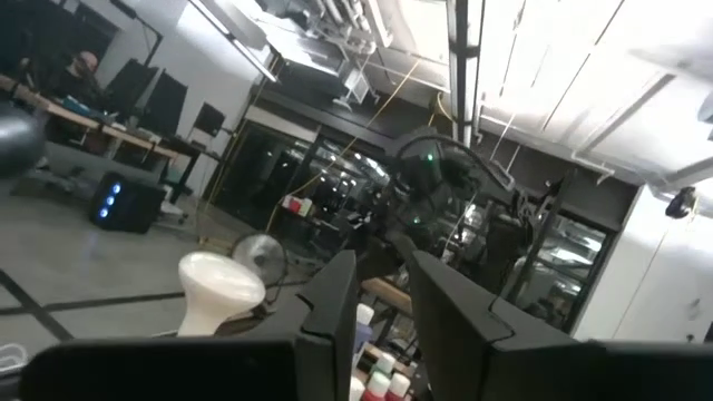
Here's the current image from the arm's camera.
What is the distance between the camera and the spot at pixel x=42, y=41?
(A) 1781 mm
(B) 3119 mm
B

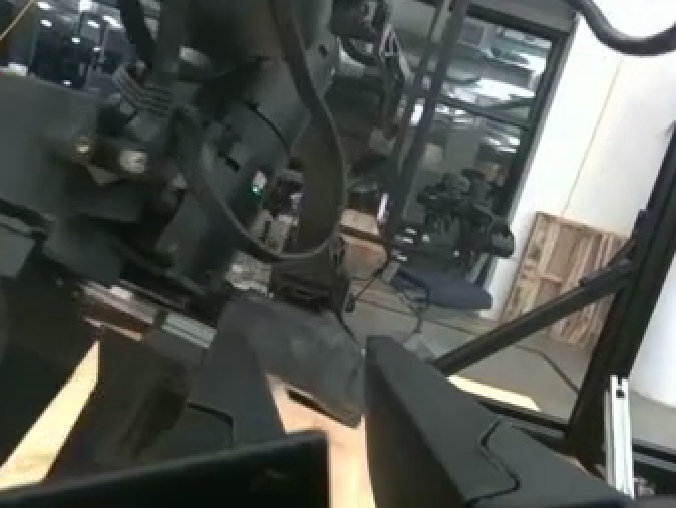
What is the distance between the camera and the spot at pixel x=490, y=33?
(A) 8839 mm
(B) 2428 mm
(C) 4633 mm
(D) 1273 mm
C

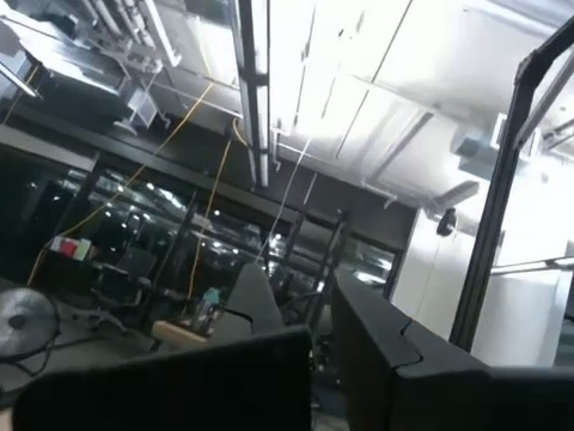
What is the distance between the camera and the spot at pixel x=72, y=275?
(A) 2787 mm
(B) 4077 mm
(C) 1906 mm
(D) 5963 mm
B

